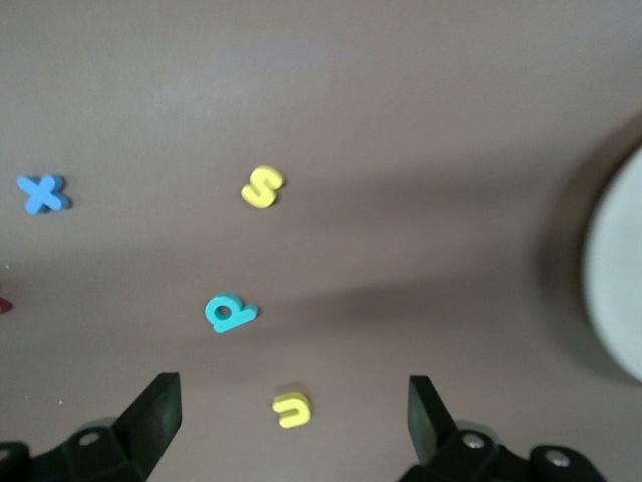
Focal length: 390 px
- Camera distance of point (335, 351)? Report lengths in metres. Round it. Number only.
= 0.28
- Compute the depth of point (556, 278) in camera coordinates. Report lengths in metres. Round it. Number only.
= 0.25
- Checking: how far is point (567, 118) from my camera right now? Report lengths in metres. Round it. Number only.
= 0.23
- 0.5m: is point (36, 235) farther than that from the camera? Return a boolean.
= false
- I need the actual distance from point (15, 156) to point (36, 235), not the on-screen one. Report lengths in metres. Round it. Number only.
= 0.05
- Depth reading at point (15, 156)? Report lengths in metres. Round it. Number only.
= 0.25
